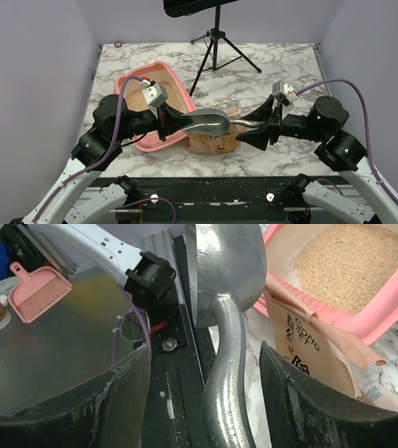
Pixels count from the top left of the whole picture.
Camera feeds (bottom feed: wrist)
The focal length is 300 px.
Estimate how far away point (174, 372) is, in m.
0.560
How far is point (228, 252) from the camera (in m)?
0.146
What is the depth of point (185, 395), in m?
0.528
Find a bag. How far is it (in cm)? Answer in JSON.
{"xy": [306, 350], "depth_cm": 27.0}
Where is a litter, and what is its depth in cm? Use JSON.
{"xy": [360, 262], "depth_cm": 58.7}
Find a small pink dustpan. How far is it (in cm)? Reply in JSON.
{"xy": [39, 289], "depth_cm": 78.6}
